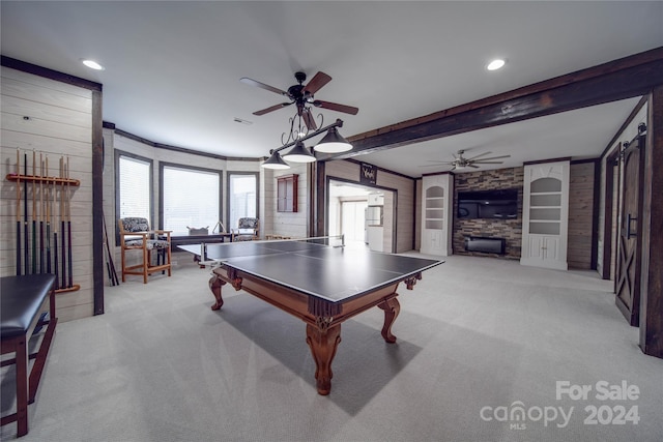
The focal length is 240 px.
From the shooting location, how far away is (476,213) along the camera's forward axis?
7645 millimetres

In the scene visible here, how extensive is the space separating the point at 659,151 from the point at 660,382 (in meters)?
1.92

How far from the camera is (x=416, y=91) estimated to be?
9.64 feet

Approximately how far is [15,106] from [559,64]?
17.8 feet

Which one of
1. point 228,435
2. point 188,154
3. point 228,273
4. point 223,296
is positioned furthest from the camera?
point 188,154

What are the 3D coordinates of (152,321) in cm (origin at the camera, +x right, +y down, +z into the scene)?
(-203, 114, 277)

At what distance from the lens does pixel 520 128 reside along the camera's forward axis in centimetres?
402

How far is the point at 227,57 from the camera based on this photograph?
236 cm

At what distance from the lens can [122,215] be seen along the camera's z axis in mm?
4664

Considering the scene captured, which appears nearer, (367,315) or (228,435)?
(228,435)

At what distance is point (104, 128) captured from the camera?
4117 mm

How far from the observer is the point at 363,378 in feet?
6.08

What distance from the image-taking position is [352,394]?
168 centimetres

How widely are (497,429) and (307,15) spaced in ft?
9.96

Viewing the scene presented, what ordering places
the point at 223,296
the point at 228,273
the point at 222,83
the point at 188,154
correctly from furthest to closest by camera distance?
1. the point at 188,154
2. the point at 223,296
3. the point at 222,83
4. the point at 228,273

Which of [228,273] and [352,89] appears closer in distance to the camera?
[228,273]

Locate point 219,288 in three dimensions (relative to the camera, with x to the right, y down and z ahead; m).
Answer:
(-1.43, 0.86, 3.11)

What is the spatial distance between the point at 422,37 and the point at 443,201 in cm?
664

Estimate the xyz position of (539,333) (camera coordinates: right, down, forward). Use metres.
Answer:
(2.20, 1.20, 2.59)

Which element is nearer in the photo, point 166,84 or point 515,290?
point 166,84

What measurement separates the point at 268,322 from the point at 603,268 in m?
6.64

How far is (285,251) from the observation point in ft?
9.98

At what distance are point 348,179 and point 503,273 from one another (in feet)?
13.3
